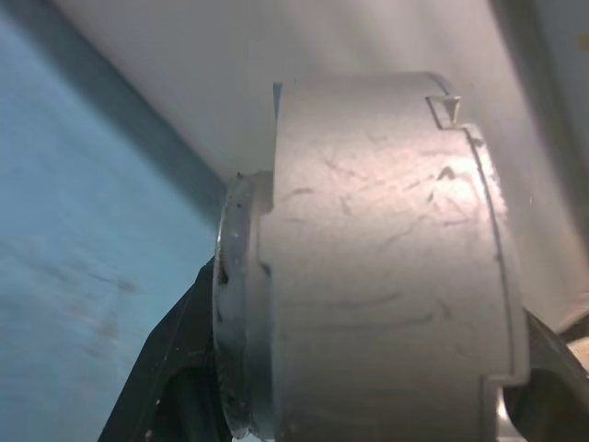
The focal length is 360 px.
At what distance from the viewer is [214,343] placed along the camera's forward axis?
0.211 feet

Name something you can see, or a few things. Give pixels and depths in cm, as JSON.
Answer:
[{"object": "lid", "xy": [236, 304], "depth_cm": 6.2}]

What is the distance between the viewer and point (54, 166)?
254mm

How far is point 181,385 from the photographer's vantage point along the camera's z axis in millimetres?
61

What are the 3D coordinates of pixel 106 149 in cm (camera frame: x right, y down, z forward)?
(-18.1, -7.1, 34.1)

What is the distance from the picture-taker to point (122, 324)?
0.206 metres

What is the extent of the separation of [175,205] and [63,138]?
0.130m

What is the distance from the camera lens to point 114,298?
214mm

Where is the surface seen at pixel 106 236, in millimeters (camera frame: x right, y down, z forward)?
(-132, 8, 249)

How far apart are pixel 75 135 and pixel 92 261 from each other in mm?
152

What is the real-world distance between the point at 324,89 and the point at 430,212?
0.106 feet

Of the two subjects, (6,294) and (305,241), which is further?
(6,294)

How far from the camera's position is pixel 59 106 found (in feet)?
1.055

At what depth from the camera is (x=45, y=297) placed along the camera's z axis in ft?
0.572

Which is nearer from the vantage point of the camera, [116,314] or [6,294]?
[6,294]

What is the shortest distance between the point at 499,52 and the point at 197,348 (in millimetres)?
570

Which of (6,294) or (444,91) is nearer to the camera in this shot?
(444,91)

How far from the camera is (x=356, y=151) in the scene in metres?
0.063
